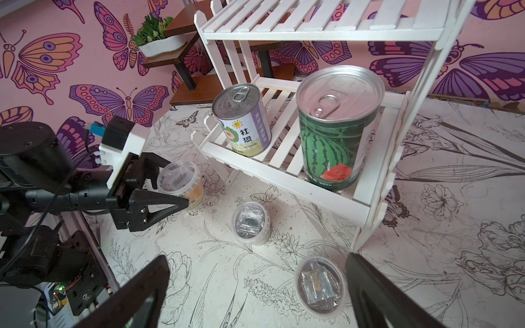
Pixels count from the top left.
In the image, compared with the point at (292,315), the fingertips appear higher.
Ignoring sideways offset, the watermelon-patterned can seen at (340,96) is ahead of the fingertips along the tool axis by 11.7cm.
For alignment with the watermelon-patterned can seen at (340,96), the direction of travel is right.
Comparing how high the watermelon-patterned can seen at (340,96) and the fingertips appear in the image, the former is higher.
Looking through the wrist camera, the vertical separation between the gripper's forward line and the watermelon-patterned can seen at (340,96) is 6.2cm up.
